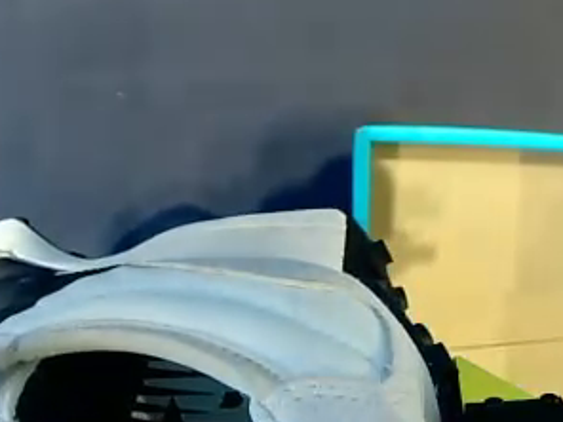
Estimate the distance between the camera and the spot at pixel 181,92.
The camera is 376 millimetres from the spot at pixel 181,92.

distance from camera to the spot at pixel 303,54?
350 millimetres.

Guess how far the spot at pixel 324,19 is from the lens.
It's 341 millimetres away.

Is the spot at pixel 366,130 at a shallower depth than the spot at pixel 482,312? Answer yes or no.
yes

